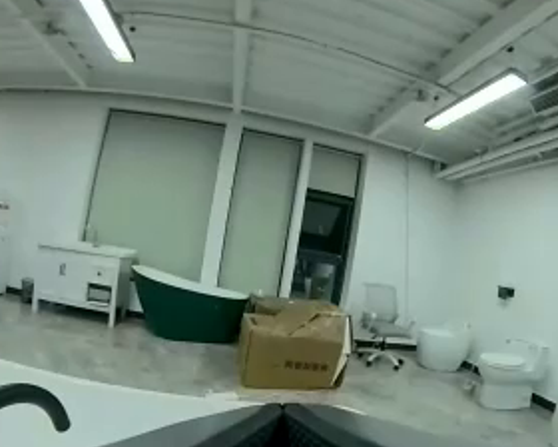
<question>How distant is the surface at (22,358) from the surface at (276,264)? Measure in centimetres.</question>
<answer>Approx. 285.5 cm</answer>
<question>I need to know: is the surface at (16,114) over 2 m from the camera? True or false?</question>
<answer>True</answer>
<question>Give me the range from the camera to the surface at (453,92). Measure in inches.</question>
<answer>Approx. 92.8 in</answer>
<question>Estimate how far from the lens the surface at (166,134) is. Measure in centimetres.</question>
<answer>Approx. 371.7 cm</answer>
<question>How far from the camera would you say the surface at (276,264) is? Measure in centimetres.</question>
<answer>Approx. 379.4 cm</answer>
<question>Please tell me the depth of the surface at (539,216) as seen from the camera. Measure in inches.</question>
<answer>Approx. 105.8 in</answer>
